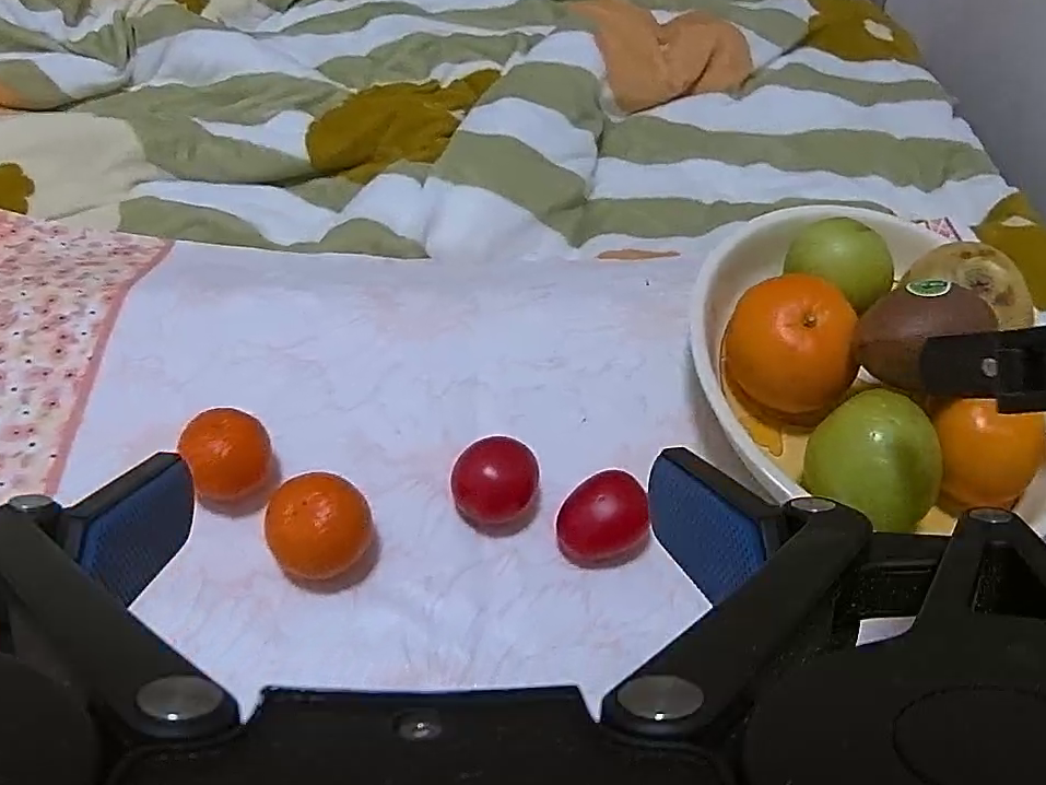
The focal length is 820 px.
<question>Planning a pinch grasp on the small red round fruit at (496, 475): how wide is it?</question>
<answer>1.2 inches</answer>
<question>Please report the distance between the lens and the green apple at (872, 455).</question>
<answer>9.9 inches</answer>
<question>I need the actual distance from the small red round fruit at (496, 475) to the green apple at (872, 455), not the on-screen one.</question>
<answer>5.3 inches</answer>
